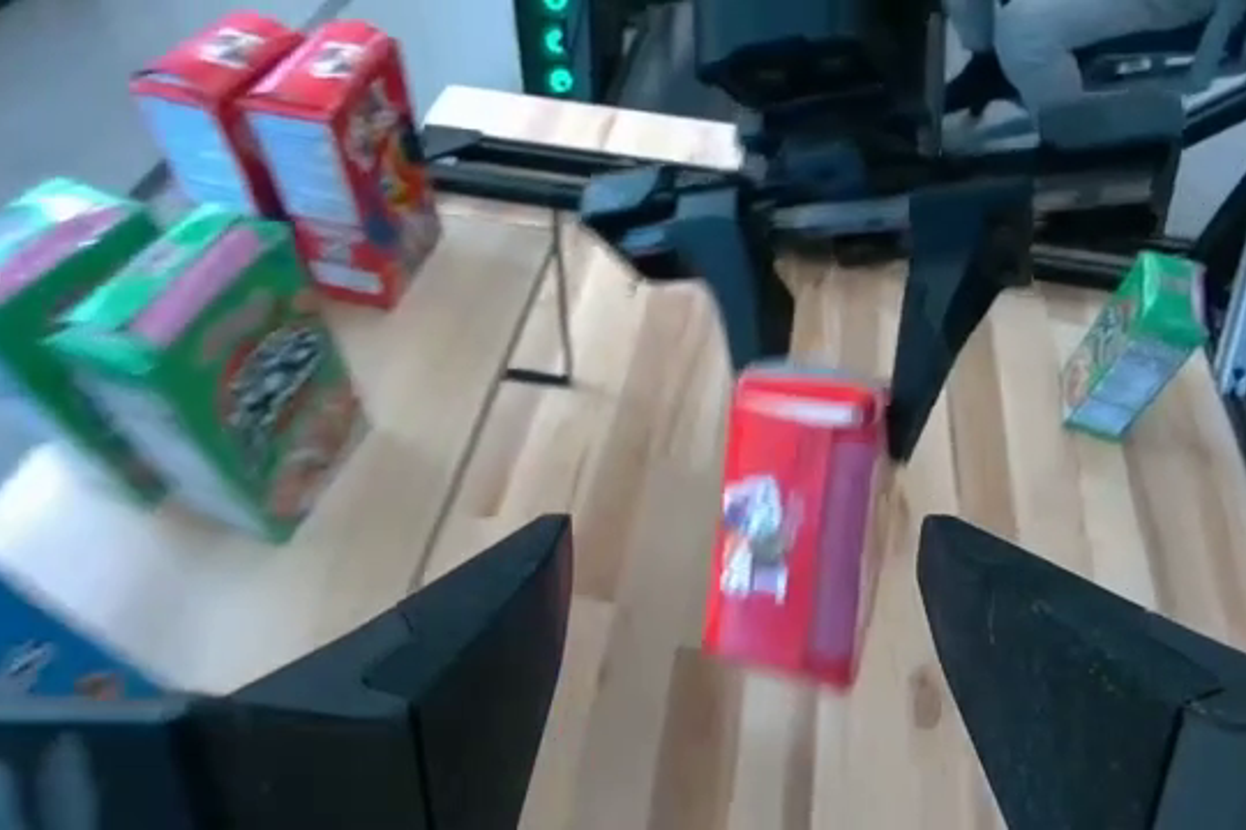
Q: If the green cardboard cereal box located at [1147, 333] rested centered on top of the red box located at [808, 434], would it hide the red box located at [808, 434] from a camera looking straight down?
[A] no [B] yes
A: B
Q: On a crowded shelf, which would be easier to squeeze into a gap, the red box located at [808, 434] or the green cardboard cereal box located at [1147, 333]?
[A] the red box [B] the green cardboard cereal box
A: A
